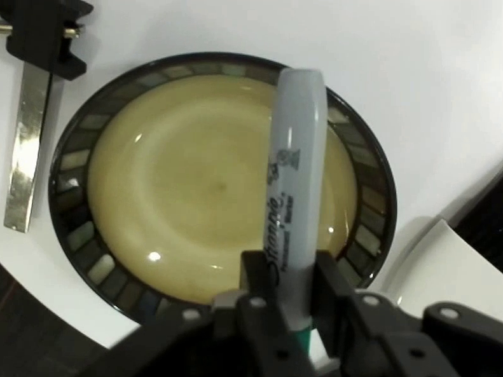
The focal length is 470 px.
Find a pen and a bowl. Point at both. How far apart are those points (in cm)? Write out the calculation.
Pen: pixel (299, 165), depth ~ 14.4 cm
Bowl: pixel (184, 185), depth ~ 31.1 cm
Difference in the image plane ~ 4.3 cm
Depth difference = 31.1 - 14.4 = 16.7 cm
Distance = sqrt(difference in the image plane**2 + depth difference**2) = sqrt(4.3**2 + 16.7**2) = 17.2 cm
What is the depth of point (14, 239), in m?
0.372
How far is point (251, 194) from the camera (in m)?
0.309
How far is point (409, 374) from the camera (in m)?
0.091
